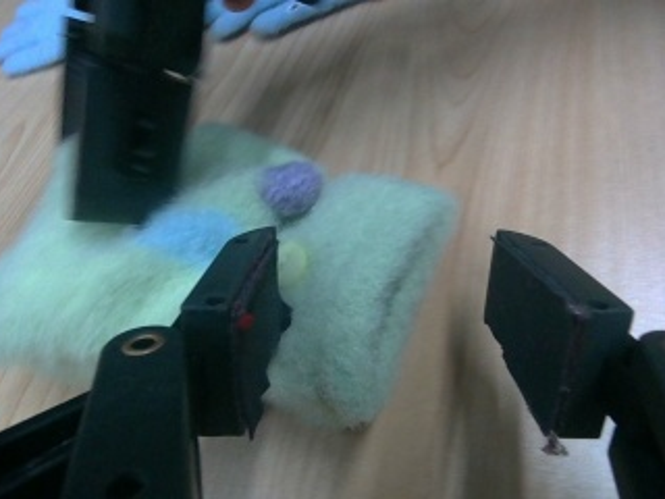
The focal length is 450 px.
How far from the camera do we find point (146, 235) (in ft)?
0.334

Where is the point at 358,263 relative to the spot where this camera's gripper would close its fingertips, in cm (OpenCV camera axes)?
(-0.6, -0.4, 0.0)

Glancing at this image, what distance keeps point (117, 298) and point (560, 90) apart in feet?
0.509

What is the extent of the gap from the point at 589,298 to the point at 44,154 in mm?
240

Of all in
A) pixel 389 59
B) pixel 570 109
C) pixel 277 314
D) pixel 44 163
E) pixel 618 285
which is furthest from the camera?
pixel 44 163

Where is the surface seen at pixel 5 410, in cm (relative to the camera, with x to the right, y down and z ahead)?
(-10.3, 5.1, 14.4)

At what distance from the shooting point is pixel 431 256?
0.131 meters

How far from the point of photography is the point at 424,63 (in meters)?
0.185

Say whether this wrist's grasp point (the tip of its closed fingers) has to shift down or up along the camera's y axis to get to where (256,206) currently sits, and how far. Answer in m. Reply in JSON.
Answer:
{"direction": "up", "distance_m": 0.019}

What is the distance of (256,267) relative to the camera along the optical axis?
83 mm

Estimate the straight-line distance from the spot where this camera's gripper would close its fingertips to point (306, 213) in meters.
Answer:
0.028

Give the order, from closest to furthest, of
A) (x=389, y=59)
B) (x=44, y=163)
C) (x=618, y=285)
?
1. (x=618, y=285)
2. (x=389, y=59)
3. (x=44, y=163)

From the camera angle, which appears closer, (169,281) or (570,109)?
(169,281)

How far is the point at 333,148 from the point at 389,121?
2.4cm

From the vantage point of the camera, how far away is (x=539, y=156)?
0.144 metres

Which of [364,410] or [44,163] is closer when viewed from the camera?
[364,410]

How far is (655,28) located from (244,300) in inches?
7.22

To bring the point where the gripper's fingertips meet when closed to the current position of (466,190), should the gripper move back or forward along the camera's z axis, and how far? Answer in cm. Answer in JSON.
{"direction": "forward", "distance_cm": 3.1}

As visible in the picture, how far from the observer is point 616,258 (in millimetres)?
120

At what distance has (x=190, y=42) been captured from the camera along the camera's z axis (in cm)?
8.8

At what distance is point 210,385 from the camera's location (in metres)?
0.071

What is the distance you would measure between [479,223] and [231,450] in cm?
9.5

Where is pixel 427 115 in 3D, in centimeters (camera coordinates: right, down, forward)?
(3.5, -5.0, 16.8)

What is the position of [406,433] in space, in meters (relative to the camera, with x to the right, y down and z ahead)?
(0.018, 0.045, 0.110)

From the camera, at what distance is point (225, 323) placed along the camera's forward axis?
68mm

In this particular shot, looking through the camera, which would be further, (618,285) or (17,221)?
(17,221)

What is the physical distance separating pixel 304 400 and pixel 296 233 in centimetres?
4.1
